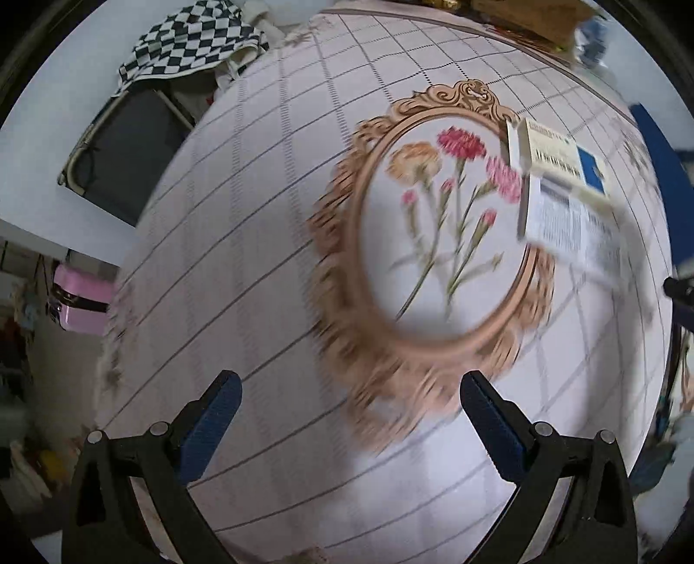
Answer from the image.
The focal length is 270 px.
the surface at [493, 360] camera distance = 183 mm
range the surface at [493, 360] to the white printed box at pixel [568, 226] = 163 mm
direct distance the surface at [384, 78]–the surface at [288, 509] = 478 mm
camera-to-white printed box at pixel [568, 226] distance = 195 mm
camera range to the surface at [397, 437] = 179 mm
direct distance the surface at [329, 466]–the surface at [256, 202] = 238 mm
